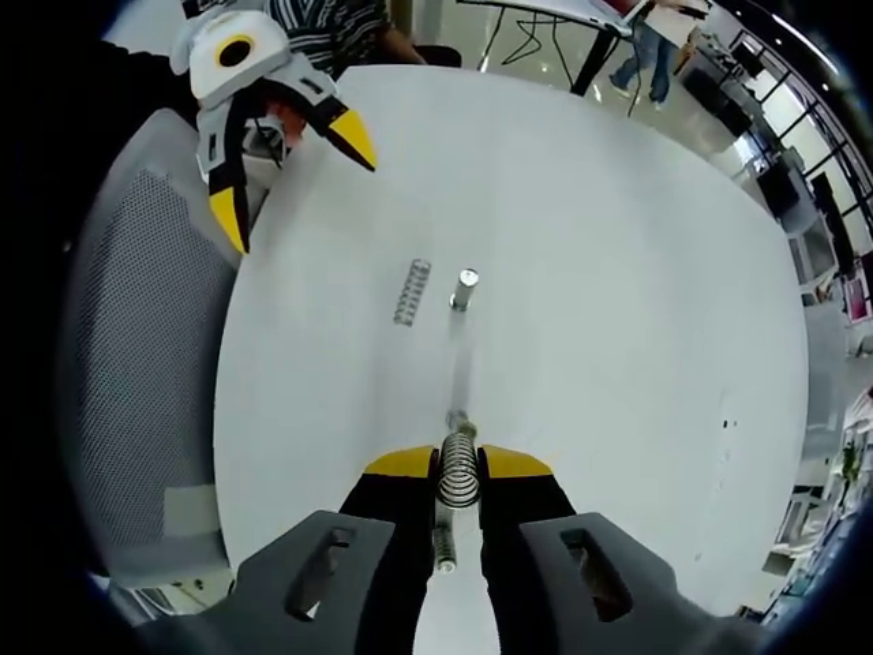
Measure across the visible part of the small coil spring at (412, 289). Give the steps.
Physical size ≈ 5.7 cm
Opposite edges: (401, 324), (423, 259)
Apparent size = sqrt((423 - 401)^2 + (324 - 259)^2) = 69 px
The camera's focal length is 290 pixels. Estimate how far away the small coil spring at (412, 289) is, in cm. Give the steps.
Distance = focal length * physical size / apparent size = 290 * 5.7 / 69 = 24.0 cm
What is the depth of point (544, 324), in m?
0.232
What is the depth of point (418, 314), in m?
0.226
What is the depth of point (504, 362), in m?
0.222
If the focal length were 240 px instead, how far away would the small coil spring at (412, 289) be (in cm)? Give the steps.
Distance = focal length * physical size / apparent size = 240 * 5.7 / 69 = 19.8 cm
